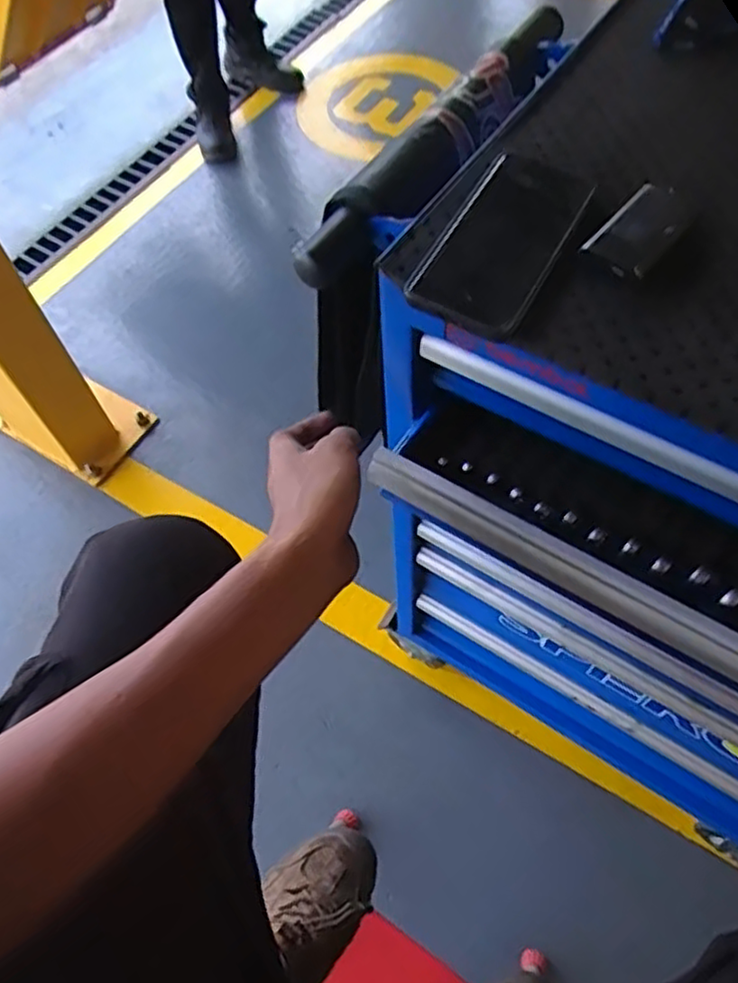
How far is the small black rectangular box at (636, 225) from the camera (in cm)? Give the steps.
Edges: (680, 195), (607, 268)
Actual size ≈ 7.5 cm
Apparent size = √((680 - 607)² + (268 - 195)²) = 103 px
Focal length ≈ 680 px
Depth = focal length × actual size / apparent size = 680 × 7.5 / 103 = 49.5 cm
